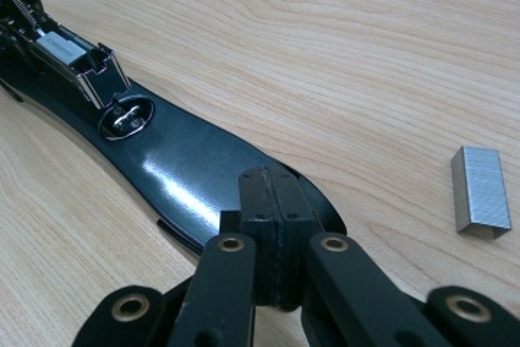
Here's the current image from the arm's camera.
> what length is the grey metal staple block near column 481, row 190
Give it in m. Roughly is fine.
Roughly 0.04 metres.
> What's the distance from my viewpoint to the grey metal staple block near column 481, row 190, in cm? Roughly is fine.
Roughly 11 centimetres.
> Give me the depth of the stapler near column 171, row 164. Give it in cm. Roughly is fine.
Roughly 13 centimetres.
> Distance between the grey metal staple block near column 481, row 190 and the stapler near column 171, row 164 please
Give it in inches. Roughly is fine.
Roughly 5 inches.
